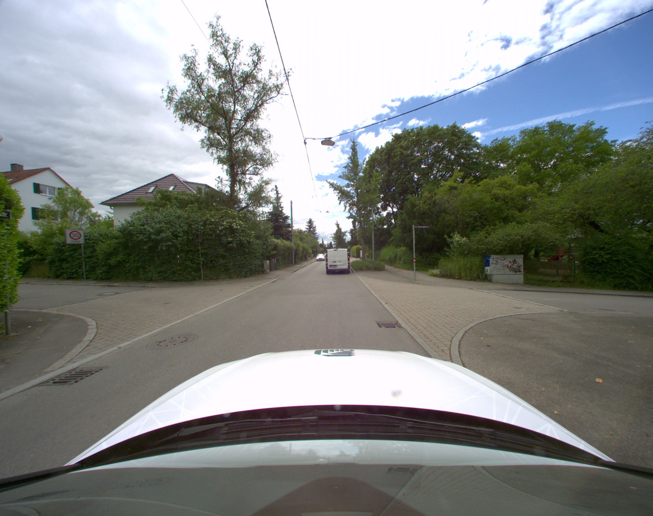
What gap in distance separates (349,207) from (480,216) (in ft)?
38.8

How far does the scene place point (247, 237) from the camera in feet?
55.6

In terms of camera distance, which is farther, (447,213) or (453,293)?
(447,213)

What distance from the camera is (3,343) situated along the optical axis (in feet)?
14.9

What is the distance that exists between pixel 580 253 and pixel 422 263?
30.9 ft

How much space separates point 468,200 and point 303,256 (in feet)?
101

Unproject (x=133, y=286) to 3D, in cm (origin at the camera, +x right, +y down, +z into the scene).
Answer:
(-1055, 155, 1302)

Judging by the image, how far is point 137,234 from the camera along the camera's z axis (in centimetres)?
1375

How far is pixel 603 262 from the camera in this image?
1442cm

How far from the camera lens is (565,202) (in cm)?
1630

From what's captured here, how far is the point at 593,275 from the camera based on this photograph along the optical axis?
48.8 ft

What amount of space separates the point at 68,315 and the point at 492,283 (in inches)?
695

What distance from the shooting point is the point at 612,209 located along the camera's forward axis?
43.2 ft

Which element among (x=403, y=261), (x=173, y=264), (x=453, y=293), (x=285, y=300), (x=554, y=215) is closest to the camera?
(x=285, y=300)

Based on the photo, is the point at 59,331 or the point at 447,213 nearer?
the point at 59,331

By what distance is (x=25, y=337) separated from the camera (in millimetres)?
4909

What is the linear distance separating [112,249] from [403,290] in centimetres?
1671

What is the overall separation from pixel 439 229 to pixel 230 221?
587 inches

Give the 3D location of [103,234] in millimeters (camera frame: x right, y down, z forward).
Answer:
(-13996, -1352, 15015)

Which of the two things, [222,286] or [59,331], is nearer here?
[59,331]

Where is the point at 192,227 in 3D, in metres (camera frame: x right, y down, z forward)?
(-8.26, -1.68, 14.51)

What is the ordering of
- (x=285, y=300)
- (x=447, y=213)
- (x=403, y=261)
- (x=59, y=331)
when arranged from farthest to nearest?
(x=403, y=261) → (x=447, y=213) → (x=285, y=300) → (x=59, y=331)

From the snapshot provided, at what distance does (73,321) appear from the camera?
6.18 meters
